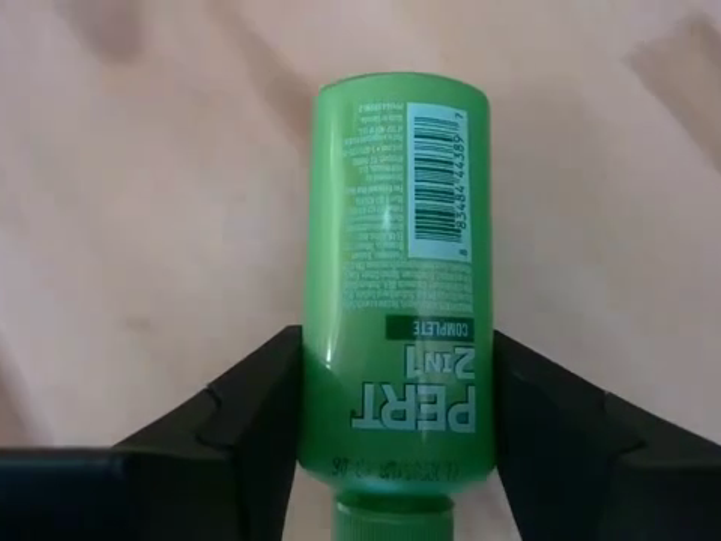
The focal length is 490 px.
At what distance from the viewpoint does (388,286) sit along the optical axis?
0.268 ft

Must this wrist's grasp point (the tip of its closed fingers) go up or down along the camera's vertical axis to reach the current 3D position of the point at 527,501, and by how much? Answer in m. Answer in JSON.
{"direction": "down", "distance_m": 0.018}

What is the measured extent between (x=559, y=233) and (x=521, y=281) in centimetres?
1.6

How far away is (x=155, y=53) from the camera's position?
0.406 ft

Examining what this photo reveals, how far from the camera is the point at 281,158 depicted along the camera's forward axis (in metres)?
0.121

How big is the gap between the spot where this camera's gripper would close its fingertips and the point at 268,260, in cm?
3.7

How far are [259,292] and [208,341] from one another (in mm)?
16

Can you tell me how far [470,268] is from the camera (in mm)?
86

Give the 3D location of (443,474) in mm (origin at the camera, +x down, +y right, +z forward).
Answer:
(32, 13, 77)

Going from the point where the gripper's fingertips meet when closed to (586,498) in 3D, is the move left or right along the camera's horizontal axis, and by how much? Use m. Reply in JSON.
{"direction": "right", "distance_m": 0.023}

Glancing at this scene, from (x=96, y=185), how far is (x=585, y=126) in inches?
4.93

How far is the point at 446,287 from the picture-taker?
0.083m

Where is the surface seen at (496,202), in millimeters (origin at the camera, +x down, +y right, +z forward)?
(-17, 34, 124)

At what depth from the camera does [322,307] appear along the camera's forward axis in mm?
85

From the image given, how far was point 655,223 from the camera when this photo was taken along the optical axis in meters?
0.127

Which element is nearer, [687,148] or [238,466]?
[238,466]

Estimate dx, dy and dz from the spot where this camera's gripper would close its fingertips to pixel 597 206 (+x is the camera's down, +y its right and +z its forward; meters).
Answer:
(-0.036, 0.054, 0.016)

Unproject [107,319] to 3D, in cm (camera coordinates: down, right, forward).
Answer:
(1.1, -5.8, 10.8)

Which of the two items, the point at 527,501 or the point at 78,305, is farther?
the point at 78,305

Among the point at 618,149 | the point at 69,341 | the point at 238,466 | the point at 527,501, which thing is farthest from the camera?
the point at 618,149

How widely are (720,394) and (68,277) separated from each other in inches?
6.17

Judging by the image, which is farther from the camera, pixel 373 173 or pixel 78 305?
pixel 78 305

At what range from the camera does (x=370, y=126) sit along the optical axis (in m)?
0.088

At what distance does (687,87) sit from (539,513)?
124mm

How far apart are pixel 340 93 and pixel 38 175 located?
0.078 meters

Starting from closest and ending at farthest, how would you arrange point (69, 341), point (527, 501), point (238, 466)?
point (238, 466)
point (527, 501)
point (69, 341)

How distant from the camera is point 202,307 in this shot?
111 millimetres
